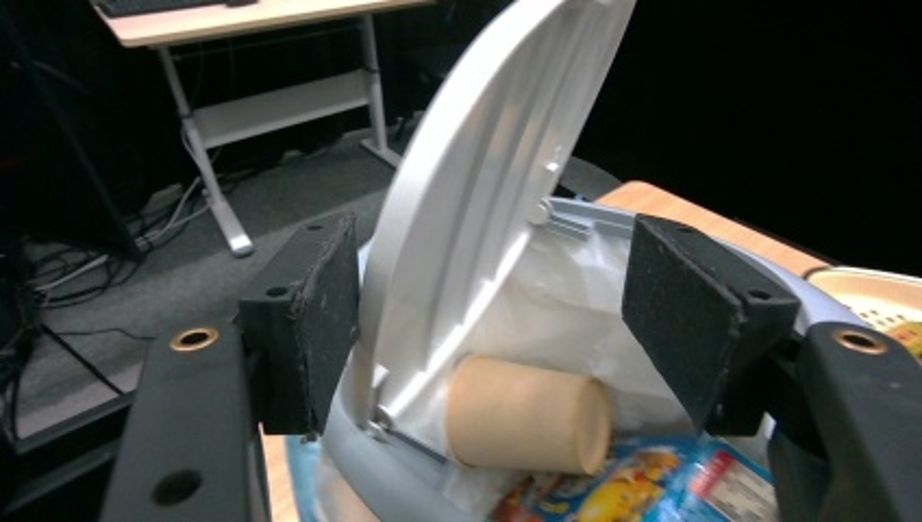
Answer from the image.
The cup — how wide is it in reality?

2.2 in

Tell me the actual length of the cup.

4.1 in

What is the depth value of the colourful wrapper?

8.6 in

